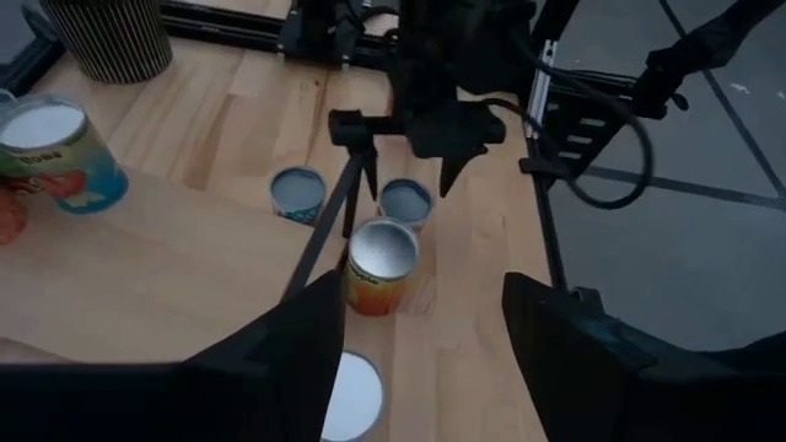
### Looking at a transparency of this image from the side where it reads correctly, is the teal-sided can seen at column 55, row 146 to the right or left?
Left

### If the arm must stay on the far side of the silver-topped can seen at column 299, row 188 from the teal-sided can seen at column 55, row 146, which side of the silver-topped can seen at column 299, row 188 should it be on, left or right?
Right

